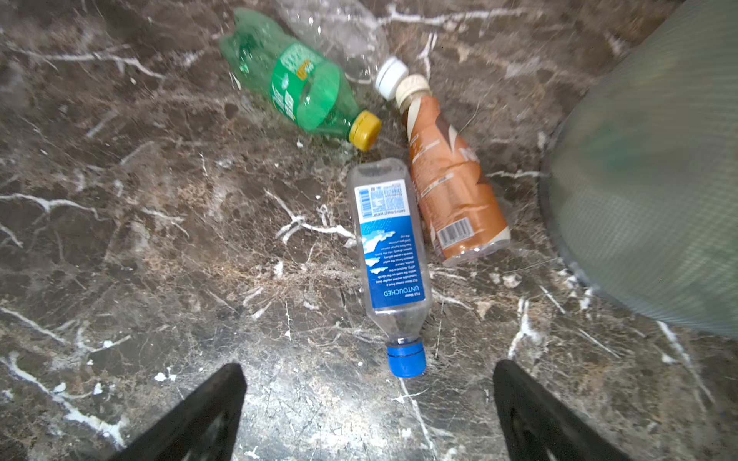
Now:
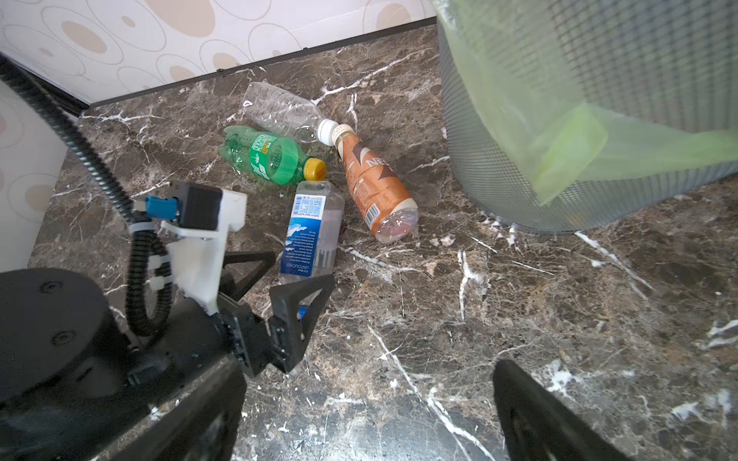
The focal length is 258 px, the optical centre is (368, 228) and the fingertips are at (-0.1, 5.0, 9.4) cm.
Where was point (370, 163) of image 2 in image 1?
[465, 155]
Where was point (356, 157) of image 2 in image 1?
[444, 137]
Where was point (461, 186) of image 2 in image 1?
[545, 219]
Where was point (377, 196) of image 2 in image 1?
[473, 210]
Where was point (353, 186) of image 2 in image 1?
[432, 177]
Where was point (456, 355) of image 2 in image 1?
[487, 418]
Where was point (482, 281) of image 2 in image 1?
[540, 342]
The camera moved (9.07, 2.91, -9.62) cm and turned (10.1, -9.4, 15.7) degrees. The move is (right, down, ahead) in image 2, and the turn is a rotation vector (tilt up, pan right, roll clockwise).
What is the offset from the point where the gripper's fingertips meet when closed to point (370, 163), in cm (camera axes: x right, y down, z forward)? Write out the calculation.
In image 1: (465, 155)
Lens distortion: small
Without the rotation = (465, 155) rotated by (-10.1, 9.4, -15.7) degrees = (492, 169)
Shift in x = 492 − 370 = 122 px
Pixels from centre = 492 − 368 = 124 px
Depth = (focal length × move right − pixels from centre × move ahead) ÷ shift = (258 × 9.07 − 124 × (-9.62)) ÷ 122 = (2340.06 − (-1192.88)) ÷ 122 = 3532.94 ÷ 122 = 29.0 cm
Right of the camera ≈ 0.2 cm
Down from the camera ≈ -6.8 cm
From the fingertips = (right, down, depth) − fingertips = (0.2, -6.8, 29.0) − (-0.1, 5.0, 9.4) = (0.3, -11.8, 19.6) cm
Is that point where the fingertips would close? no
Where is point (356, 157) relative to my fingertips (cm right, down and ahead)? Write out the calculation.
In image 1: (444, 137)
Lens distortion: small
Without the rotation = (444, 137) rotated by (-10.1, 9.4, -15.7) degrees = (465, 159)
Shift in x = 465 − 356 = 109 px
Pixels from centre = 465 − 368 = 97 px
Depth = (focal length × move right − pixels from centre × move ahead) ÷ shift = (258 × 9.07 − 97 × (-9.62)) ÷ 109 = (2340.06 − (-933.14)) ÷ 109 = 3273.2 ÷ 109 = 30.0 cm
Right of the camera ≈ -1.4 cm
Down from the camera ≈ -7.8 cm
From the fingertips = (right, down, depth) − fingertips = (-1.4, -7.8, 30.0) − (-0.1, 5.0, 9.4) = (-1.3, -12.8, 20.6) cm
Is that point where the fingertips would close? no
